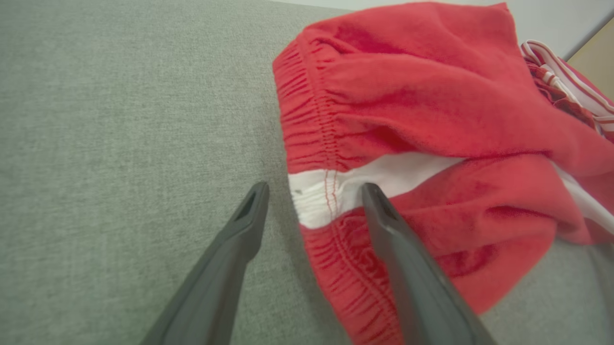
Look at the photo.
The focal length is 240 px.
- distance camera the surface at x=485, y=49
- About 12 cm.
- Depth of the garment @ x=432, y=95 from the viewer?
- About 9 cm.
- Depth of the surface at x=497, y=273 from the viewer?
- About 9 cm.
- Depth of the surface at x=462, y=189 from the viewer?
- About 10 cm.
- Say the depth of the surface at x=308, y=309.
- About 10 cm.
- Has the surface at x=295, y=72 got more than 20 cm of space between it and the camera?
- No.
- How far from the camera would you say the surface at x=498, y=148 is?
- About 10 cm.
